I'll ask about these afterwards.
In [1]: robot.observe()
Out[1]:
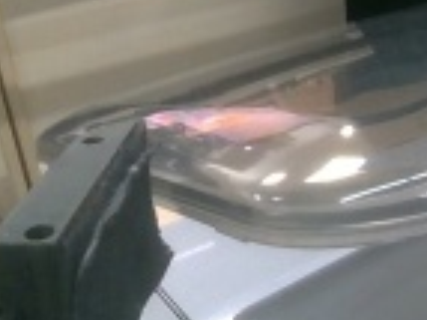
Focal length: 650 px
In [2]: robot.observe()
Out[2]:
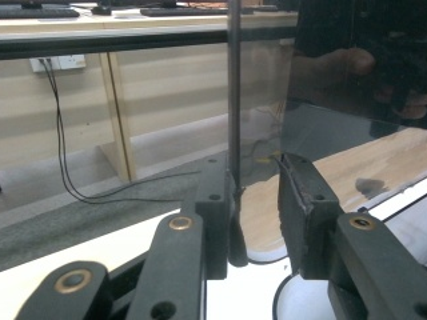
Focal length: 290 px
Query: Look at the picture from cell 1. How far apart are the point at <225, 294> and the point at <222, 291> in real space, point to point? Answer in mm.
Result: 3 millimetres
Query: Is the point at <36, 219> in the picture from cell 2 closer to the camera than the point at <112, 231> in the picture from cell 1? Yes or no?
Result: No
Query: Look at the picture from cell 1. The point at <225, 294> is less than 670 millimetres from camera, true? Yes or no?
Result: Yes
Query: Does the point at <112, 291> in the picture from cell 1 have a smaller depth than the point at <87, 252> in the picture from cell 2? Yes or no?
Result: Yes
